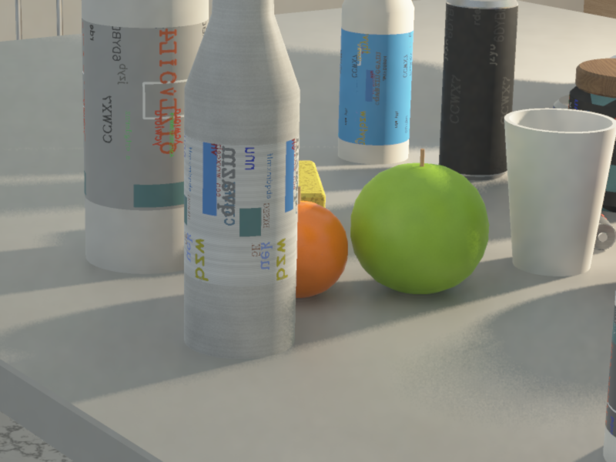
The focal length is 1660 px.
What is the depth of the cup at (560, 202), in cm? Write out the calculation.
Real span ~ 10.8 cm
Opposite edges: (560, 108), (560, 276)
Span in pixels = 276 - 108 = 168 px
Distance = focal length * real span / span in pixels = 1660 * 10.8 / 168 = 106.7 cm
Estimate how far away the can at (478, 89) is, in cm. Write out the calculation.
Real span ~ 5.2 cm
Opposite edges: (442, 87), (512, 91)
Span in pixels = sqrt((512 - 442)**2 + (91 - 87)**2) = 70 px
Distance = focal length * real span / span in pixels = 1660 * 5.2 / 70 = 123.3 cm
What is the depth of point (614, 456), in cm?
74.9
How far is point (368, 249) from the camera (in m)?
0.957
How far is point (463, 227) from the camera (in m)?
0.947
